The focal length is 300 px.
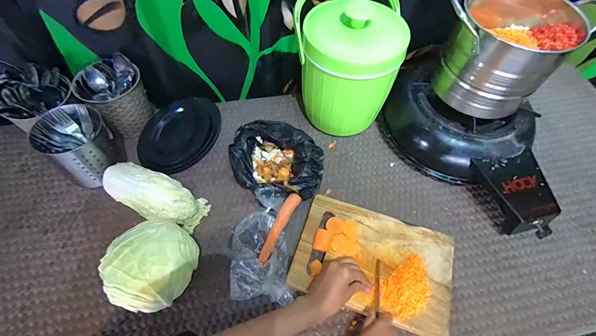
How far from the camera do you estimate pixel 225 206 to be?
2.161 ft

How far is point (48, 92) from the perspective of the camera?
0.642 m

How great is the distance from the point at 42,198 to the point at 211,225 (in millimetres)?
383

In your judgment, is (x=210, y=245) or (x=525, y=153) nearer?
(x=210, y=245)

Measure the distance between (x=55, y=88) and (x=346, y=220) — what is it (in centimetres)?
67.6

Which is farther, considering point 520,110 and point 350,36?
point 520,110

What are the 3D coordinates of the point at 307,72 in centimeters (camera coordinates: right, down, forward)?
(2.0, -20.5, 64.5)

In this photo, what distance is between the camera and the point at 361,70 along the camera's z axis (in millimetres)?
583

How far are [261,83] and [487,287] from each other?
705 millimetres

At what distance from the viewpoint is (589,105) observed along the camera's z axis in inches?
33.68

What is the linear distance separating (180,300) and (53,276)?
10.04 inches

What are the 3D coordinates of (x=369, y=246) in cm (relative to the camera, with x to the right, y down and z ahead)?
(14.2, 15.7, 60.2)

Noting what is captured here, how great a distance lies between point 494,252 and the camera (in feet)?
2.060

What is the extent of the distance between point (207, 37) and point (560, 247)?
0.927 m

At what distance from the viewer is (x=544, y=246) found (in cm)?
64.2

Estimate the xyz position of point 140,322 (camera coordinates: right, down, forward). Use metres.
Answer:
(-0.272, 0.267, 0.522)

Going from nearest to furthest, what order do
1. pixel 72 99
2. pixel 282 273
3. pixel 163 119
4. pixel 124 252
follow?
pixel 124 252
pixel 282 273
pixel 72 99
pixel 163 119

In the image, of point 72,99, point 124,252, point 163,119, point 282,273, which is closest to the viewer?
point 124,252

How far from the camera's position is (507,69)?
580mm

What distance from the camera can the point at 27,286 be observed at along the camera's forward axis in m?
0.558

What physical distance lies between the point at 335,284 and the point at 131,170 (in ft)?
1.497

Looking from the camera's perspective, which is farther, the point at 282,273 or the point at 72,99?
the point at 72,99

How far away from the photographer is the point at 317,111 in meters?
0.699
